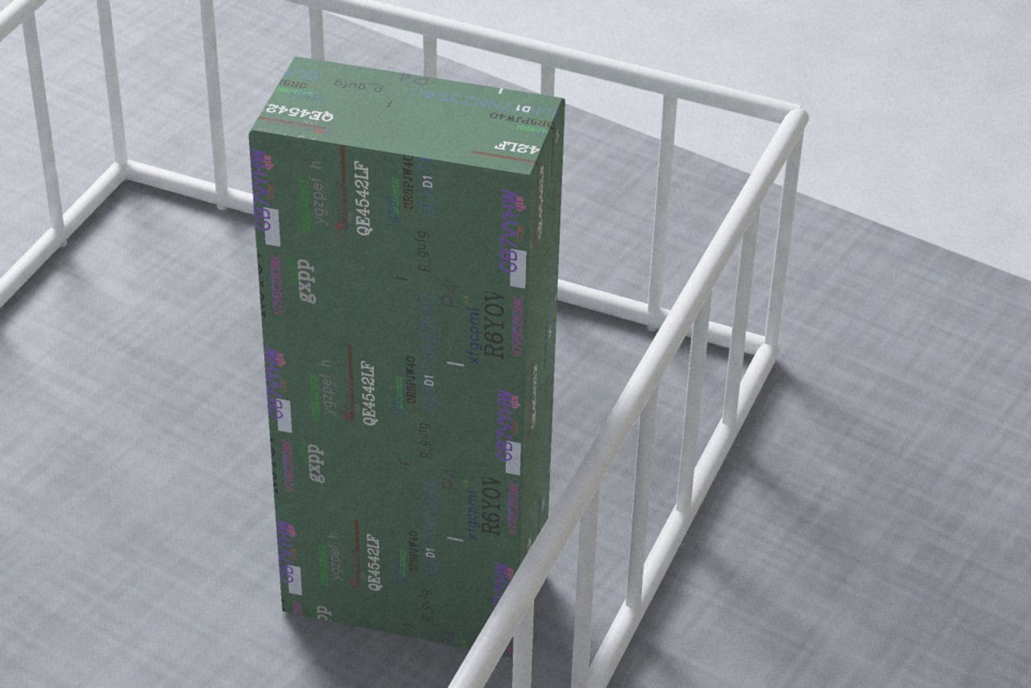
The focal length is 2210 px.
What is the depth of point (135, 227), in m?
0.875
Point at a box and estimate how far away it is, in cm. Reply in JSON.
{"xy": [407, 340], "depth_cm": 63.0}
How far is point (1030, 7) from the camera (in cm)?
228.8
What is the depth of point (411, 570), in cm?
69.1
